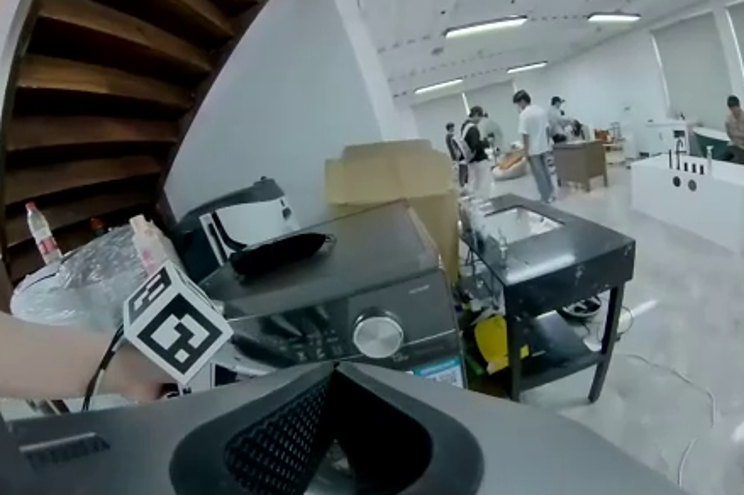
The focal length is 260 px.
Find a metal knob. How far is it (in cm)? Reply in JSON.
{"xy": [378, 334], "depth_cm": 30.8}
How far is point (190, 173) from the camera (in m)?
1.726
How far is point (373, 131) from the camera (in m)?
1.595
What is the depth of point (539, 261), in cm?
70.5
